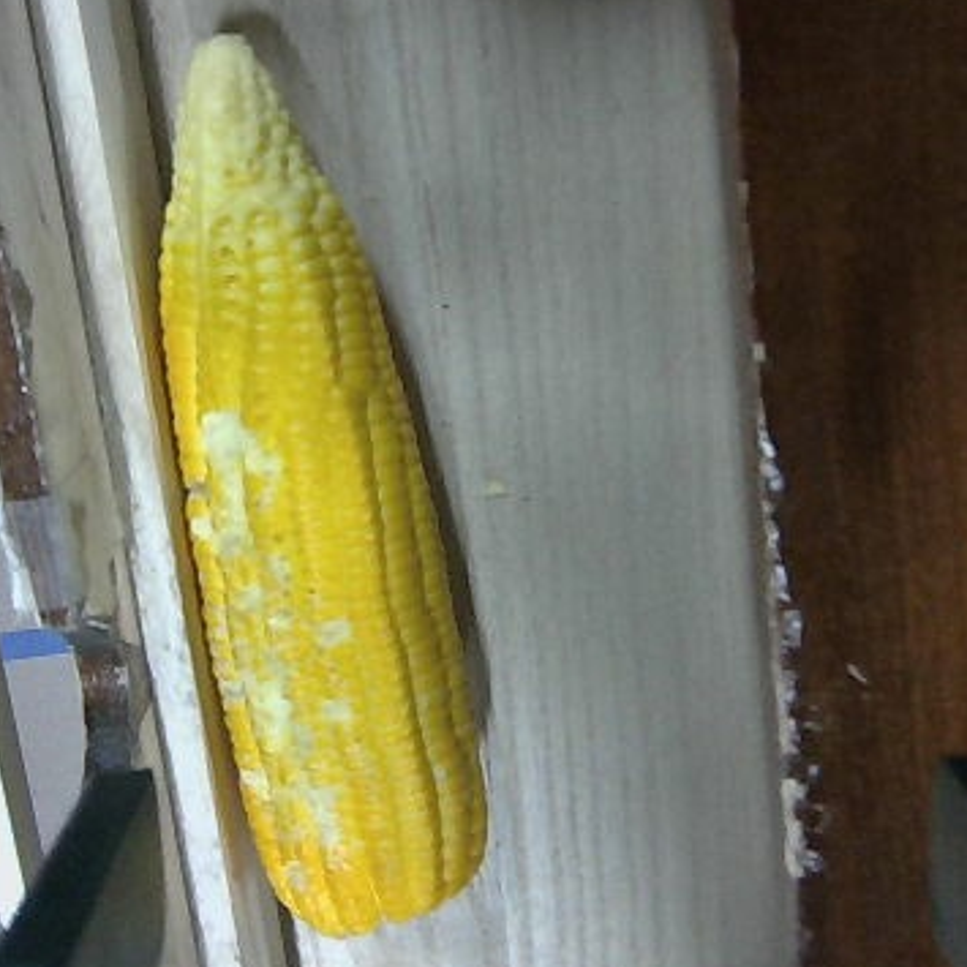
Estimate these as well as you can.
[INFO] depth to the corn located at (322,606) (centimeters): 26
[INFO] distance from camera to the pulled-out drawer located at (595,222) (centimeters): 29
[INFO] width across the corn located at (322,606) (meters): 0.05
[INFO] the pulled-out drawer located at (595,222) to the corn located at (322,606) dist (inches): 4
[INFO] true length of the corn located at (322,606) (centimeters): 19
